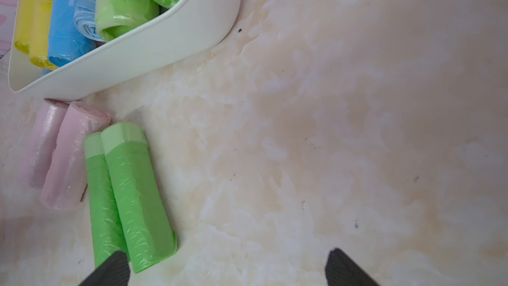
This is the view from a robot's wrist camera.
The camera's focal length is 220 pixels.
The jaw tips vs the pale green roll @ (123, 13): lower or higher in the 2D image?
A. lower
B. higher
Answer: A
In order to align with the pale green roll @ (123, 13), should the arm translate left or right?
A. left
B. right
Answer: A
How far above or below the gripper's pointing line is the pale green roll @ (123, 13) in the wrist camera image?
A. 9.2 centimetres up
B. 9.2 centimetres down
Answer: A
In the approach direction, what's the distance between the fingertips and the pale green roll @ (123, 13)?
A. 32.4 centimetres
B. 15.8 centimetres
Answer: B
